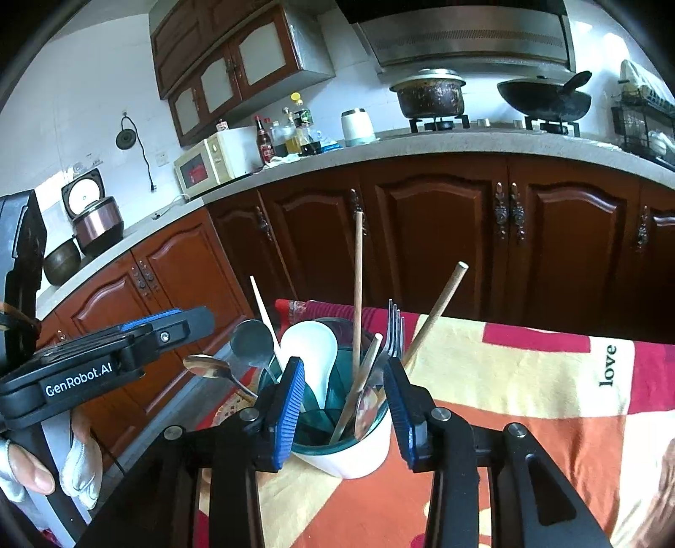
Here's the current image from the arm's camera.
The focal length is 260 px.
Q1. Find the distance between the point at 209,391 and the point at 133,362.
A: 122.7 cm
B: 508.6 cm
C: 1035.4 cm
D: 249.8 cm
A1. A: 122.7 cm

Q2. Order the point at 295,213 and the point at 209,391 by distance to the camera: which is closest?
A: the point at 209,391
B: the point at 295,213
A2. B: the point at 295,213

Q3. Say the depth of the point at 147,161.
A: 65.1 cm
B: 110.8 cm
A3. B: 110.8 cm

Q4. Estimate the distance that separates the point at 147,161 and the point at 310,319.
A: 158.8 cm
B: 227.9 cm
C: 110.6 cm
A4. A: 158.8 cm

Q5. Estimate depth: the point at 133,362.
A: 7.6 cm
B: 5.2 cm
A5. A: 7.6 cm

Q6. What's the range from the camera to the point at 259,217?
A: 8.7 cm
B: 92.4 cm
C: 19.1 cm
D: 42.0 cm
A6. B: 92.4 cm

